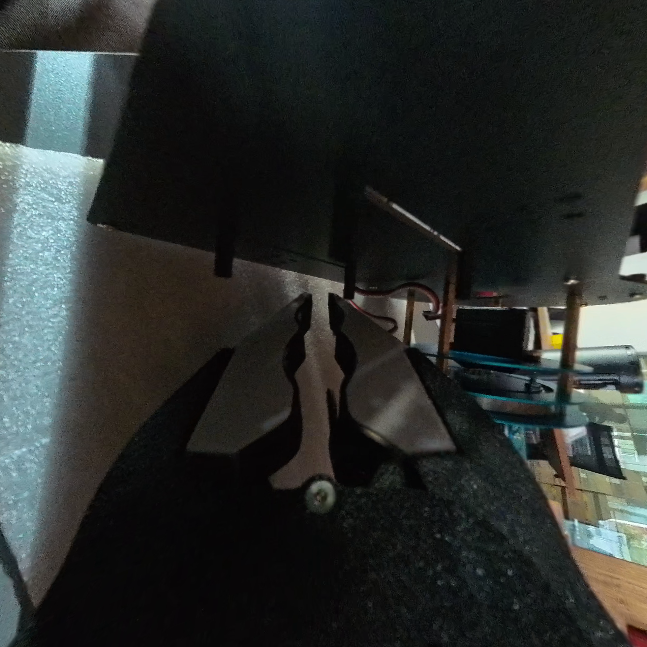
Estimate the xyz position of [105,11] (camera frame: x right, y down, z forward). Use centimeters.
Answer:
(-15.0, -21.4, 18.6)

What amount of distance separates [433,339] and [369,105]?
0.954ft

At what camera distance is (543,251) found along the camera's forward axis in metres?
0.092

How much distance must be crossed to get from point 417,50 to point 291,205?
0.042 m

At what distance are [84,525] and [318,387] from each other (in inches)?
4.52

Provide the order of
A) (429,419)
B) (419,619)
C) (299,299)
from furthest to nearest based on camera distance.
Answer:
(299,299), (429,419), (419,619)

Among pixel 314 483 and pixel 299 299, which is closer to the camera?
pixel 314 483

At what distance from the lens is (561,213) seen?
6.7 centimetres

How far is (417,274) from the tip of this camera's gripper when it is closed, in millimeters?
52

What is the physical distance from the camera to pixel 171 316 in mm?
104

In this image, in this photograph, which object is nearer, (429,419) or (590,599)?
(590,599)

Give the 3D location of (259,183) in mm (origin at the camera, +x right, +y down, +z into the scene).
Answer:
(-15, -33, 64)

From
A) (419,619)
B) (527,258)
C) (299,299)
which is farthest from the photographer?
(299,299)

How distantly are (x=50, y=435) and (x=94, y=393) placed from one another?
0.55 inches

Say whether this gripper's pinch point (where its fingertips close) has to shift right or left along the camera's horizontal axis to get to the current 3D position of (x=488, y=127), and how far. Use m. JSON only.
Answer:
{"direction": "right", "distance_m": 0.030}

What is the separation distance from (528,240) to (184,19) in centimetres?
9.5

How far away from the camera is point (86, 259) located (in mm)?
88

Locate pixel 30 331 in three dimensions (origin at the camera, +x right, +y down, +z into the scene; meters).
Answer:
(-0.082, 0.002, 0.076)

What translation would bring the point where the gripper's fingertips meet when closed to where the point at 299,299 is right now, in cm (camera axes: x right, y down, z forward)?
(-1.0, 0.4, -2.8)

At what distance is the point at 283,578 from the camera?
0.042 m

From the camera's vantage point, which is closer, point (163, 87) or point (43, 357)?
point (163, 87)

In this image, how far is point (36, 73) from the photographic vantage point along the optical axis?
3.40 inches

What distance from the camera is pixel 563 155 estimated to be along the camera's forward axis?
52mm

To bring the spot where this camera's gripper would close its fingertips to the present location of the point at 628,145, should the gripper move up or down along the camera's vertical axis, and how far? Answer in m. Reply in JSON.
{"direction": "up", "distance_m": 0.016}

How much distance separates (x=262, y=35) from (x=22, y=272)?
0.090 m

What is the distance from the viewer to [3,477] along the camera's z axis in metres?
0.069

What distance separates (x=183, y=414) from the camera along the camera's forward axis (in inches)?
2.84
